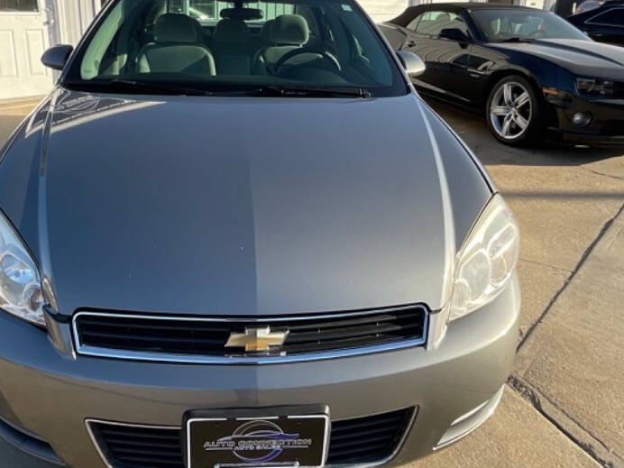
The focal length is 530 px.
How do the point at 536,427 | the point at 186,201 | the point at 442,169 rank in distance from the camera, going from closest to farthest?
the point at 186,201, the point at 442,169, the point at 536,427

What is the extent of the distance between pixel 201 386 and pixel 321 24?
2.13 meters

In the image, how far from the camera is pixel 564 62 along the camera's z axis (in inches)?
189

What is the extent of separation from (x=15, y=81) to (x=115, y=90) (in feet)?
16.9

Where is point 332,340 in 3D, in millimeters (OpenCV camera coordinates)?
(41, 248, 1309)

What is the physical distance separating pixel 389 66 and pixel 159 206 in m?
1.48

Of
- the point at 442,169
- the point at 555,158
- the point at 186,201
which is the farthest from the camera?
the point at 555,158

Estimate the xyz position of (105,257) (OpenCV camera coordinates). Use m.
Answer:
(-0.51, 0.05, 1.28)

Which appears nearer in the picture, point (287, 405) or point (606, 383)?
point (287, 405)

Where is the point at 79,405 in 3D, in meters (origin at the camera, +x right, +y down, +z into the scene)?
(-0.54, 0.39, 1.21)

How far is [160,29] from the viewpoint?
256cm

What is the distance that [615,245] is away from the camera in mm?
3444

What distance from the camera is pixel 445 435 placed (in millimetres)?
1468

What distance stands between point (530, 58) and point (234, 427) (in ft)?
15.7

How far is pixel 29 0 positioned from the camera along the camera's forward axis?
6007 mm

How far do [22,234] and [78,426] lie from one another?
0.50 m

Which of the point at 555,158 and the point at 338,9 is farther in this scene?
the point at 555,158

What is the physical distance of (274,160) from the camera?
1.62m

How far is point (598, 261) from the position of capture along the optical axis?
3.22 metres

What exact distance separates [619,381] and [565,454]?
1.73ft

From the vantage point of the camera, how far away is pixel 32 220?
136 centimetres

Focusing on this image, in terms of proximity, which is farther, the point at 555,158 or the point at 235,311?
the point at 555,158

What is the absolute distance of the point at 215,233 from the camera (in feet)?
4.43
